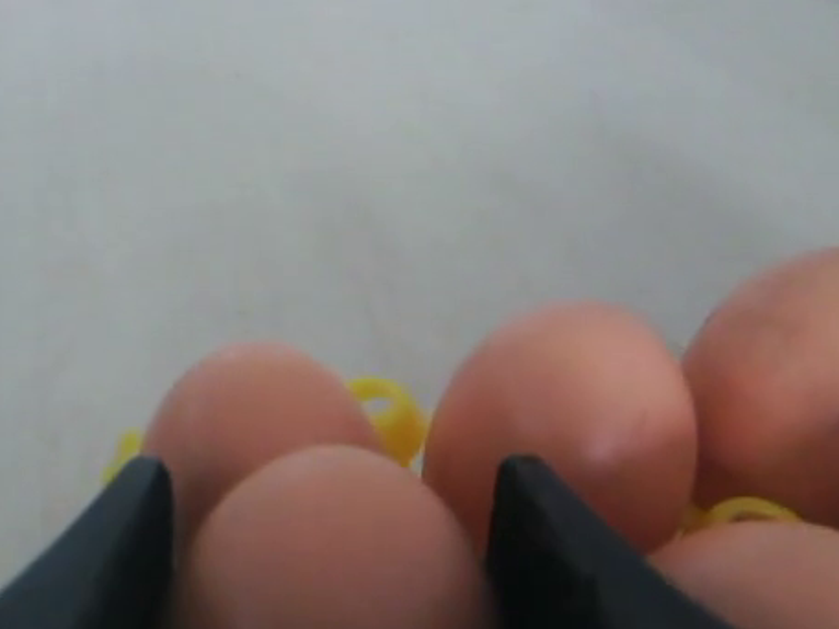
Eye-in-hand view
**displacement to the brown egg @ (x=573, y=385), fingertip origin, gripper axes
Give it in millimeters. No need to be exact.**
38 to the right, 7 up and 26 forward

